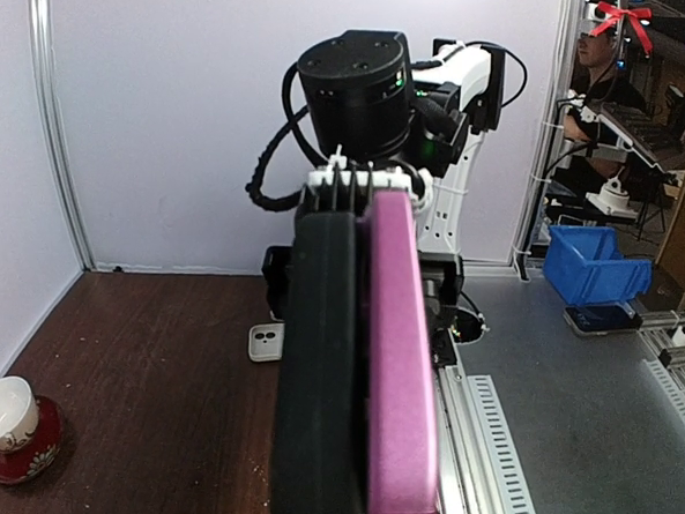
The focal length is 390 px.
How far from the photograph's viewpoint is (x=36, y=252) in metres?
0.64

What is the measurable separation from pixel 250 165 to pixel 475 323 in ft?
1.67

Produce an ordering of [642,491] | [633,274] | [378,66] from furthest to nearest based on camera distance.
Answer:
[633,274] → [642,491] → [378,66]

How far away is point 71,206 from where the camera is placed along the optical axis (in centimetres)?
74.6

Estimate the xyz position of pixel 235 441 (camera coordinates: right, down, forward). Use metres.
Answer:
(-0.140, 0.234, 0.447)

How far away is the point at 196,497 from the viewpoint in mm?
375

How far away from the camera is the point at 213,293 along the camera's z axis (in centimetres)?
72.0

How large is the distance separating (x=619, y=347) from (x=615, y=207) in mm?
718

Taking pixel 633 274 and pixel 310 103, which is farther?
pixel 633 274

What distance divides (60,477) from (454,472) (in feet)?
1.68

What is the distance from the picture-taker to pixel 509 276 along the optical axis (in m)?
0.79

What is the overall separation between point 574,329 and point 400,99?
0.63 m

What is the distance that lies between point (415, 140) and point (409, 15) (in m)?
0.46

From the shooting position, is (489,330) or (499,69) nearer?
(499,69)

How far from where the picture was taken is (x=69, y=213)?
0.75 metres

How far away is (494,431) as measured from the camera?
18.11 inches

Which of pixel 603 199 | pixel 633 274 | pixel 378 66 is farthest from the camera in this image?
pixel 603 199

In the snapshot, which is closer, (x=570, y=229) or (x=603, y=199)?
(x=570, y=229)

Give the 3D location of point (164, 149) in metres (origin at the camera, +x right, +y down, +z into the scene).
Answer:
(-0.355, -0.216, 0.704)

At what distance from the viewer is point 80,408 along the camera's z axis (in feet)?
1.52

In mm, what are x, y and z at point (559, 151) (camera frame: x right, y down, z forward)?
(426, -213, 670)

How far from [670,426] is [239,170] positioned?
0.89m

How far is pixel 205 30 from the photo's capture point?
0.59 meters
